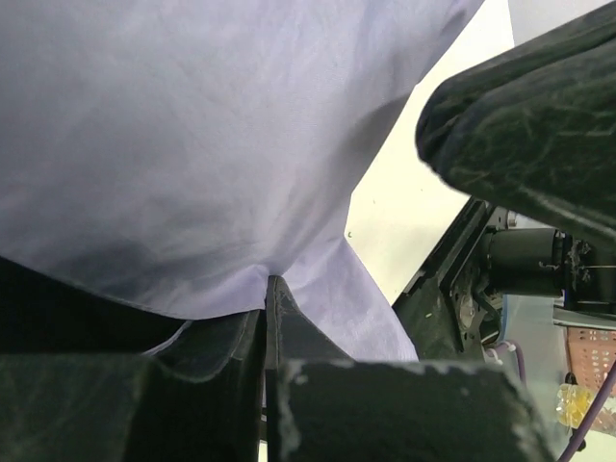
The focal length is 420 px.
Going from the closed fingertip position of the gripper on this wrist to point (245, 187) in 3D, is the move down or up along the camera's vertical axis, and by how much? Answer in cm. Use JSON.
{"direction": "up", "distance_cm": 3.4}

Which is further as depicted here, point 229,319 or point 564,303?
point 564,303

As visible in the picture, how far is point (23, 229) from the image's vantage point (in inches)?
4.37

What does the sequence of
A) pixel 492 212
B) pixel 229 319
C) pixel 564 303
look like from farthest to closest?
pixel 492 212 → pixel 564 303 → pixel 229 319

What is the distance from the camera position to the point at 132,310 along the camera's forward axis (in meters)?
0.13

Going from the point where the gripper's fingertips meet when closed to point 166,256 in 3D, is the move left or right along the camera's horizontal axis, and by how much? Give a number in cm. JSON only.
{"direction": "left", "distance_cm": 3.4}

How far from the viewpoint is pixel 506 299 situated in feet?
1.57

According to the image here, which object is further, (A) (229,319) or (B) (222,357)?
(A) (229,319)

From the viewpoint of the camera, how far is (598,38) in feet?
0.21

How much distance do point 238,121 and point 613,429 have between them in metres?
0.77

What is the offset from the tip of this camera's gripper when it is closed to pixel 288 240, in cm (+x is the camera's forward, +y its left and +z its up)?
(1.7, -0.5, 1.5)

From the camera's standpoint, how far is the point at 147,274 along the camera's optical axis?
134 mm

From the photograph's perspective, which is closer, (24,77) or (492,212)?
(24,77)

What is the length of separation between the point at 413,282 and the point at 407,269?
0.03 metres

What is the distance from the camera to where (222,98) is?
0.14m

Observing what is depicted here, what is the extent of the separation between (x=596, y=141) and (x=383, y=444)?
2.07 inches

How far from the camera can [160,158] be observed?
132 millimetres

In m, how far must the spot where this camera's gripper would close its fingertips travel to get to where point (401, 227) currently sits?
0.17

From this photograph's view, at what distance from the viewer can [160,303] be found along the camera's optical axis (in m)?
0.14

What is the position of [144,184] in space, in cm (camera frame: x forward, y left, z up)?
(13.0, 5.2, 1.5)

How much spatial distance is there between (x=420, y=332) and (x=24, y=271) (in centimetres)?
26.4

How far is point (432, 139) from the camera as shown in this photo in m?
0.07

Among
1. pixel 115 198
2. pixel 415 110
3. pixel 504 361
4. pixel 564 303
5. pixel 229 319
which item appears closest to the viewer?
pixel 229 319

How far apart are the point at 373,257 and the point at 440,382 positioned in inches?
9.16

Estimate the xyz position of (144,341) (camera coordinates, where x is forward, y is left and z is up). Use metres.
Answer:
(0.132, 0.053, -0.036)

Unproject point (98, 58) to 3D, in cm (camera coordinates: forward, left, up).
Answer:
(11.8, 6.1, 5.0)

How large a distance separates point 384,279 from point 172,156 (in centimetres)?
17.6
